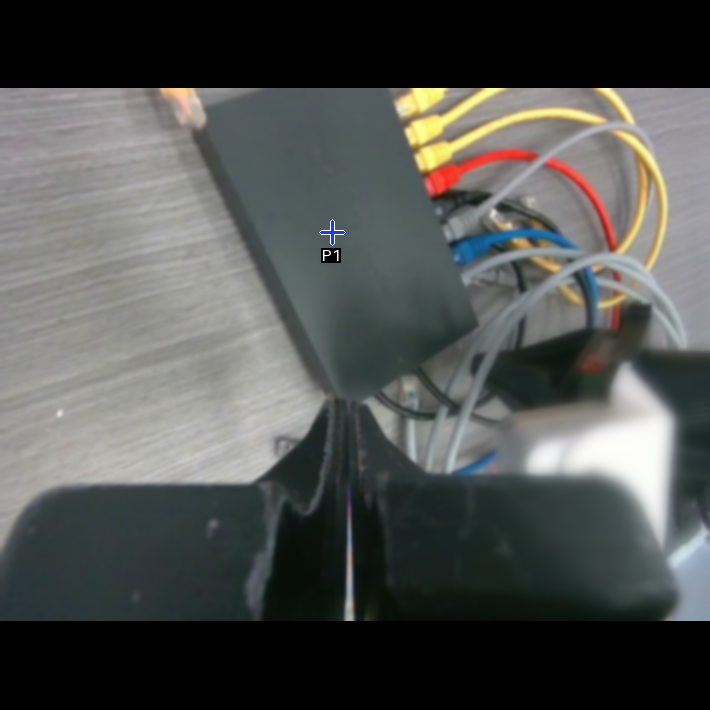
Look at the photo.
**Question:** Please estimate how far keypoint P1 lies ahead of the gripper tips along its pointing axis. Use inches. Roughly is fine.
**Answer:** I'd say 4 in.

